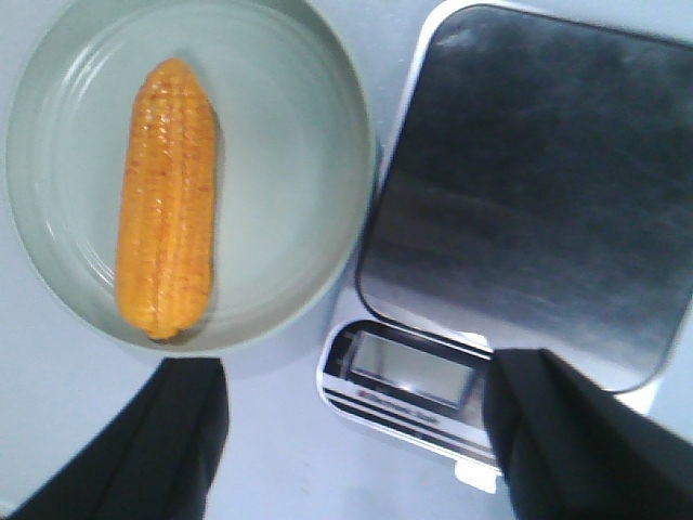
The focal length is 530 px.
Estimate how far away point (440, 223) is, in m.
0.232
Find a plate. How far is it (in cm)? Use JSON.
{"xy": [275, 73], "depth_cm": 27.1}
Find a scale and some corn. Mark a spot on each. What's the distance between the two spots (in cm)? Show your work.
Scale: at (531, 224), depth ≈ 22.5 cm
Corn: at (167, 203), depth ≈ 24.8 cm
Offset across the image ≈ 16.1 cm
Depth offset = 24.8 − 22.5 = 2.3 cm
Straight-line distance = √(offset across the image² + depth offset²) = √(16.1² + 2.3²) = 16.3 cm
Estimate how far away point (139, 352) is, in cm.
30.5
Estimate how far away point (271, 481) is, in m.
0.295
